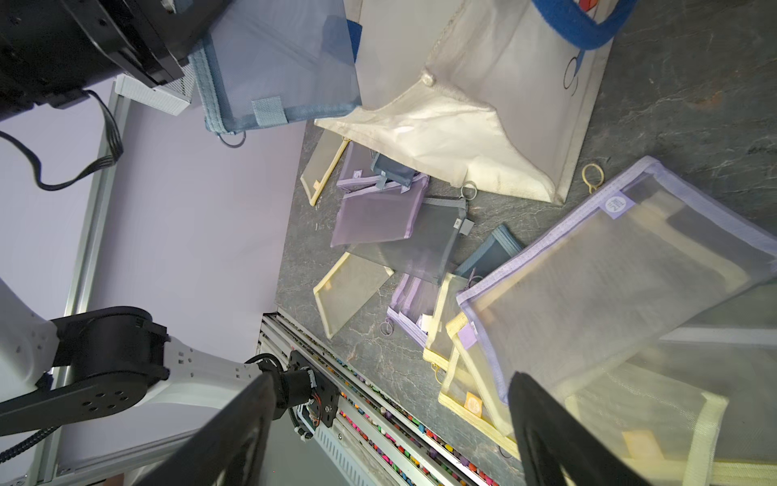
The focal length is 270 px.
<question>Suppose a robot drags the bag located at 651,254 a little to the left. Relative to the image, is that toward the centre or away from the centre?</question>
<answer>Toward the centre.</answer>
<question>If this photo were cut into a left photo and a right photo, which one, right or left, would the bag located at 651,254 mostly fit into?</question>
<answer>Right.</answer>
